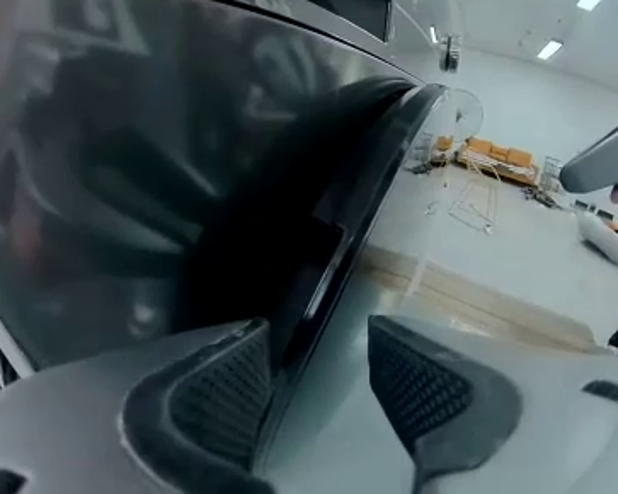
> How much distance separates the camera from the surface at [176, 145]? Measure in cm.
About 7.1 cm.
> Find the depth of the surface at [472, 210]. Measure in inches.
Maybe 110.7 in.
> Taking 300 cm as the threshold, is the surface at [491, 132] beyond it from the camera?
Yep.
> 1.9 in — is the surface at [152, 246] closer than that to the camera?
Nope.
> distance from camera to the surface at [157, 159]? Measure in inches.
It's about 2.7 in away.
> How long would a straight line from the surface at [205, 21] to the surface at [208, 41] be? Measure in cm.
Somewhere around 0.6 cm.
